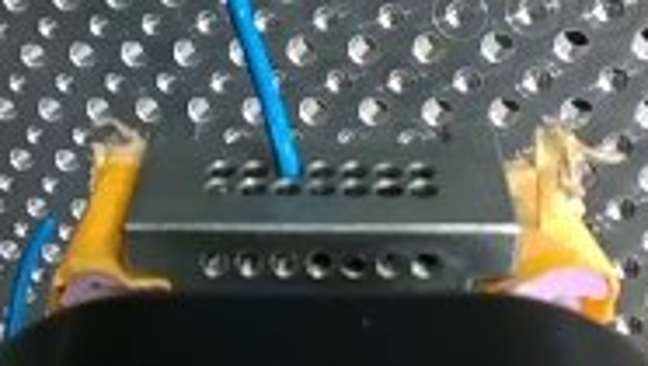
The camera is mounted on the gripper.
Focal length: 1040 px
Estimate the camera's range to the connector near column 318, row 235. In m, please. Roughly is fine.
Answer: Maybe 0.12 metres.
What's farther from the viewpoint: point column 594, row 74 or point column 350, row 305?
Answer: It's point column 594, row 74.
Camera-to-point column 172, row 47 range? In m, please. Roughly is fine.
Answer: About 0.33 metres.
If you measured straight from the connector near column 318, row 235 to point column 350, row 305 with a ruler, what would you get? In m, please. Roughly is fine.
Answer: Roughly 0.03 metres in a straight line.
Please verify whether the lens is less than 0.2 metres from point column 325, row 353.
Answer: Yes.
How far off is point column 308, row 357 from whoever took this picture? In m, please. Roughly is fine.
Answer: Looks like 0.09 metres.
